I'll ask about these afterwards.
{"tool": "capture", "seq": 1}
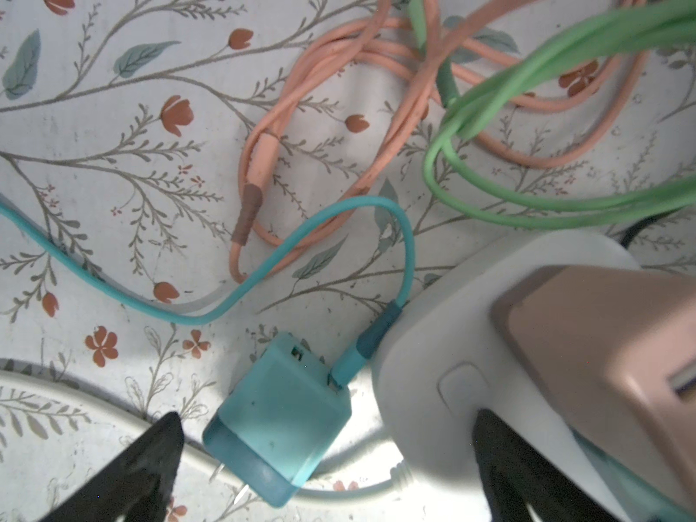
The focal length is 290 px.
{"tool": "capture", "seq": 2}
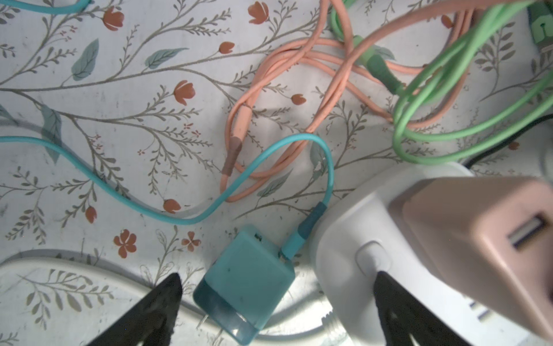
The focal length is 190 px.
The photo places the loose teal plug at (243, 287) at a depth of 104 mm.
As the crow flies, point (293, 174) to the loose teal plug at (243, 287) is 70 mm.
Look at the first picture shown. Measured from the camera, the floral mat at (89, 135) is 125 mm away.
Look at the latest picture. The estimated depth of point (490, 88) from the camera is 132 mm.
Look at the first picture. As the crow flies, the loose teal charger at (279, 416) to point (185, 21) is 160 mm.
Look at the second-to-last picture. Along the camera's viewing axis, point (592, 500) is 66 mm out.
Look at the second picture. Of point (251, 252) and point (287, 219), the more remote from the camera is point (287, 219).
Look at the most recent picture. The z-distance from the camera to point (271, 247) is 118 mm.
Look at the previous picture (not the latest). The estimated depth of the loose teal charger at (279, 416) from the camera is 105 mm.
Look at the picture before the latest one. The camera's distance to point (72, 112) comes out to 125 mm.
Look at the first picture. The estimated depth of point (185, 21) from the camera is 124 mm.
